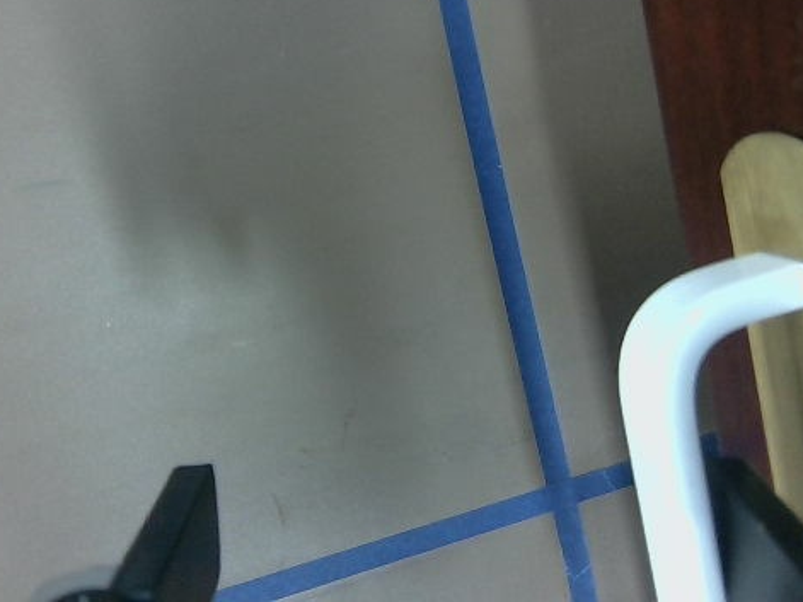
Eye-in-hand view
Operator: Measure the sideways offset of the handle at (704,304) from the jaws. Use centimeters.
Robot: 4.4 centimeters right
